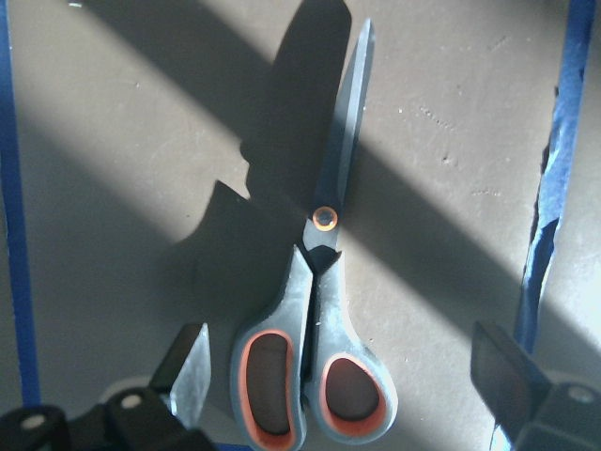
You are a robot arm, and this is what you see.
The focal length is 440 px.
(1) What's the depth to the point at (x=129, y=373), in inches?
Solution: roughly 8.5 inches
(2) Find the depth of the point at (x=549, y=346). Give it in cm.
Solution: roughly 19.8 centimeters
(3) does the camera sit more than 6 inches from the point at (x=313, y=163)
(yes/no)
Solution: yes
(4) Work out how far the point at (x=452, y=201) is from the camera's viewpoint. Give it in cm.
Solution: roughly 18.8 centimeters
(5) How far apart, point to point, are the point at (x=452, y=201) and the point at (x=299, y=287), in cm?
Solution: roughly 7.6 centimeters
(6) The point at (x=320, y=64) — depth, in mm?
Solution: roughly 182 millimeters
